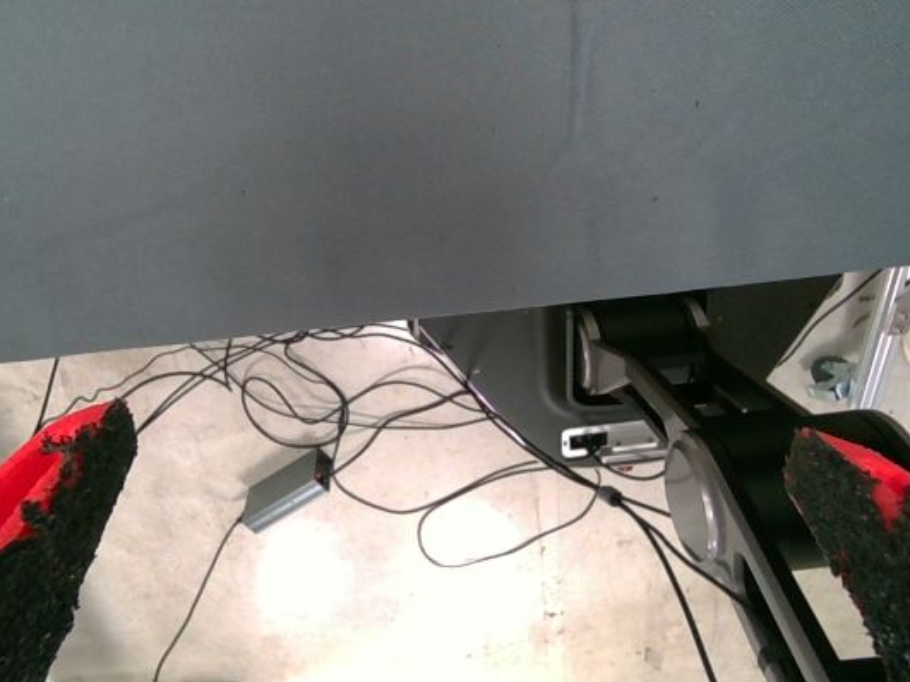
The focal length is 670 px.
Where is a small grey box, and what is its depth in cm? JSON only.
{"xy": [297, 482], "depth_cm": 141.2}
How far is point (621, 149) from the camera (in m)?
0.249
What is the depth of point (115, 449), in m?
0.090
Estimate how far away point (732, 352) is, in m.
0.974
